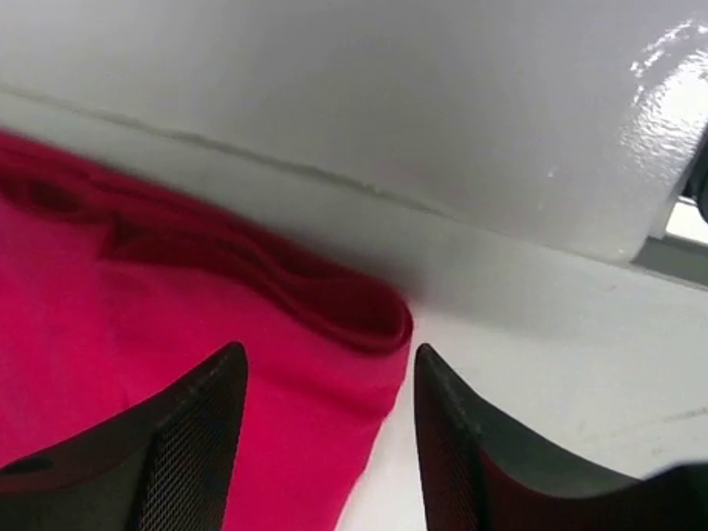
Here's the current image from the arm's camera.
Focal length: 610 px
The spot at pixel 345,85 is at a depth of 134 millimeters.
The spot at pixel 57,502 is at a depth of 55 millimeters.
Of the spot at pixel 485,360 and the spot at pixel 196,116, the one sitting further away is the spot at pixel 485,360.
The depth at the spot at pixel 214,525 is 116 millimeters.
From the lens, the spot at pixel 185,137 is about 154 millimeters away.
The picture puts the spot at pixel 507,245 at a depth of 152 millimeters.
